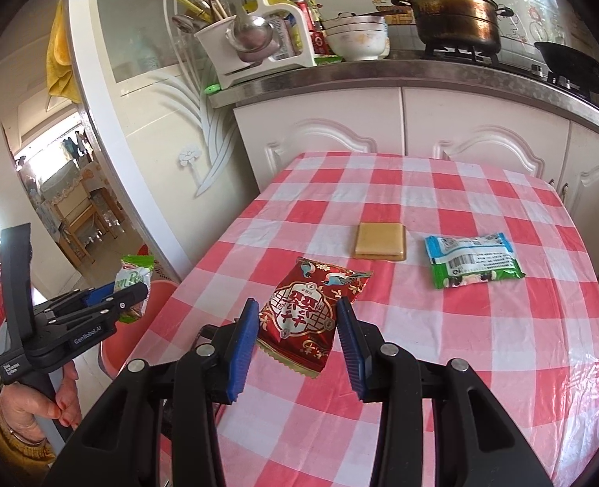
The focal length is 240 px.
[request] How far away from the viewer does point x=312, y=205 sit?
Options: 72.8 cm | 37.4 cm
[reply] 37.4 cm
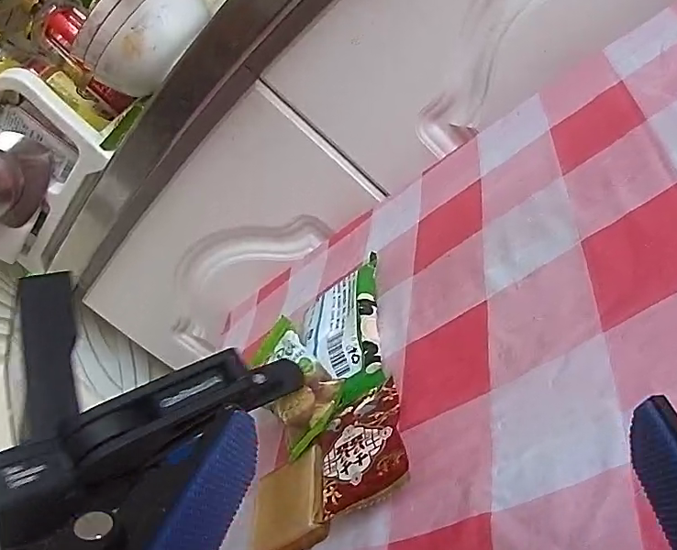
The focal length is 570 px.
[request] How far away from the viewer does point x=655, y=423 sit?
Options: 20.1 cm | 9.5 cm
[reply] 9.5 cm
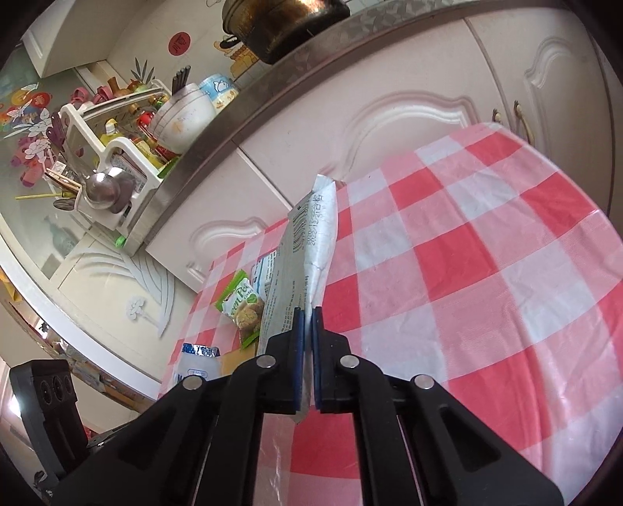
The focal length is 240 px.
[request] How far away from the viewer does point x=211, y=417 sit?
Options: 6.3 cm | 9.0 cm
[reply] 6.3 cm
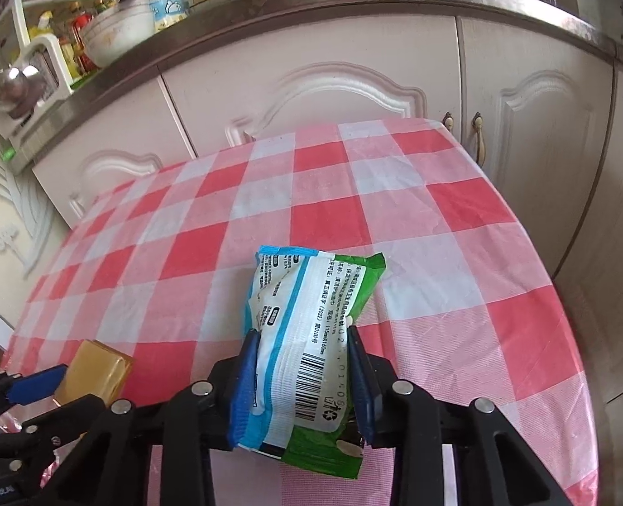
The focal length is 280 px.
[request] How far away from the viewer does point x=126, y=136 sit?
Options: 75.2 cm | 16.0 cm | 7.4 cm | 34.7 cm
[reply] 34.7 cm
